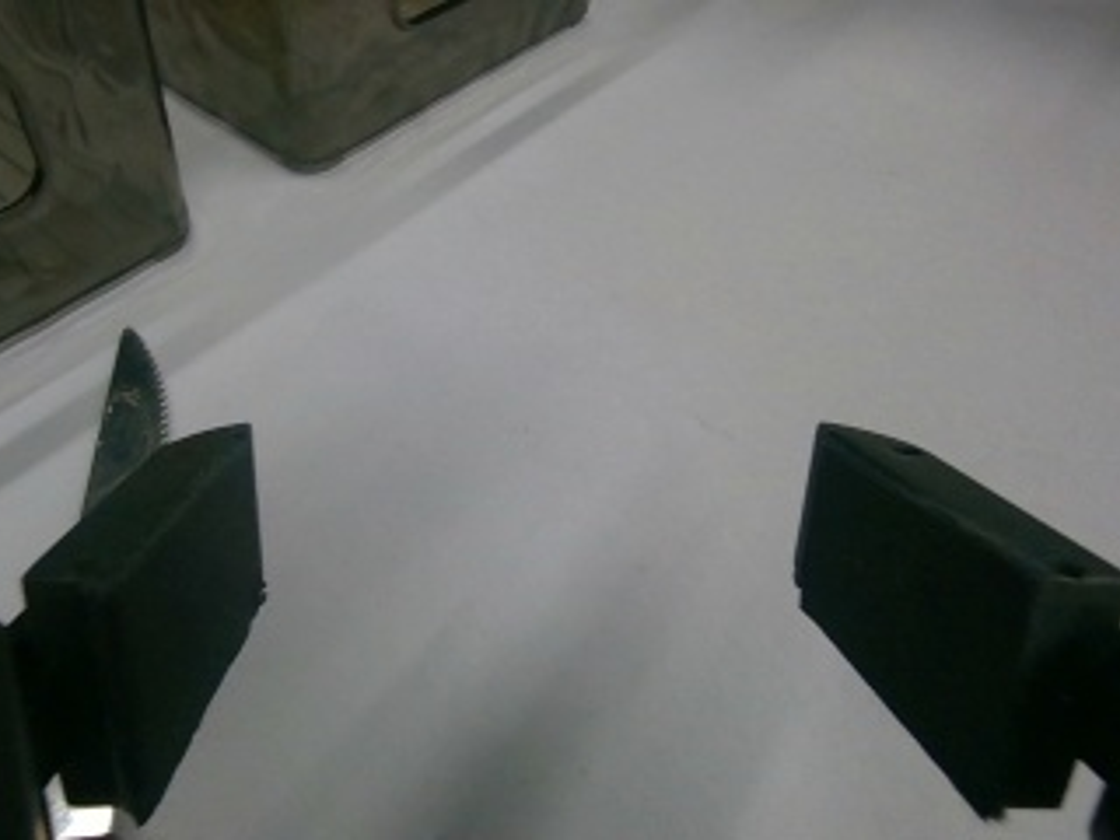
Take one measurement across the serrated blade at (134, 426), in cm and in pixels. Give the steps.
Real size: about 1.4 cm
Endpoints: (103, 420), (165, 433)
Apparent size = sqrt((165 - 103)^2 + (433 - 420)^2) = 63 px
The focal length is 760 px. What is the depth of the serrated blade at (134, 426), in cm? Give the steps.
Distance = focal length * real size / apparent size = 760 * 1.4 / 63 = 16.9 cm
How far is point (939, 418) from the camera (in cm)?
18.6
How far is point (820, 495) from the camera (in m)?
0.089
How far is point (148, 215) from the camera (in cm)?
18.2
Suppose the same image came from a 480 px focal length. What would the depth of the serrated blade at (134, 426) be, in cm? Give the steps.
Distance = focal length * real size / apparent size = 480 * 1.4 / 63 = 10.7 cm
